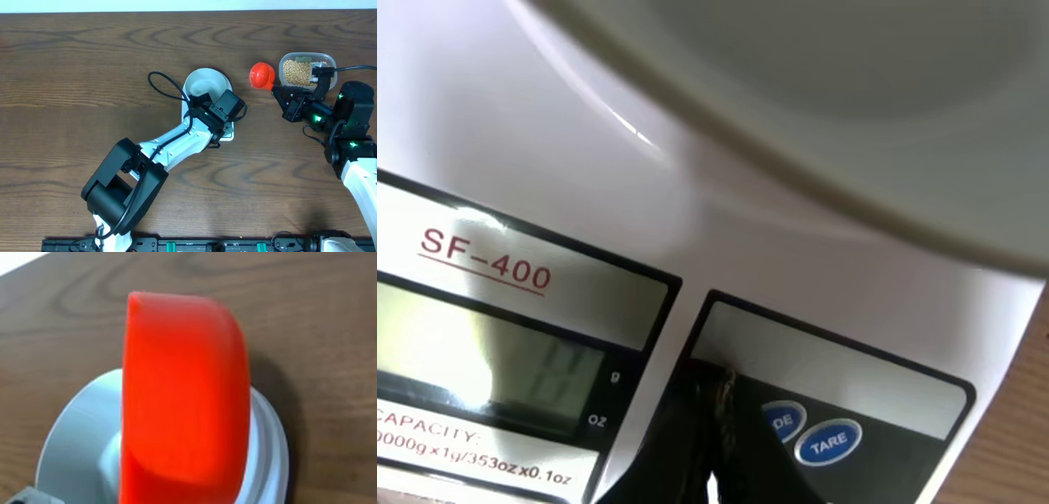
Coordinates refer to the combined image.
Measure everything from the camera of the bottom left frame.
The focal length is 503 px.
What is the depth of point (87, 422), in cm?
35.2
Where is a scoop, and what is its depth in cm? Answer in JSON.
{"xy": [184, 413], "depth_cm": 9.1}
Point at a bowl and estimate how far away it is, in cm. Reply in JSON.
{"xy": [75, 450], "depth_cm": 35.3}
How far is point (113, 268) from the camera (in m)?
0.556
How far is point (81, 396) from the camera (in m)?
0.343
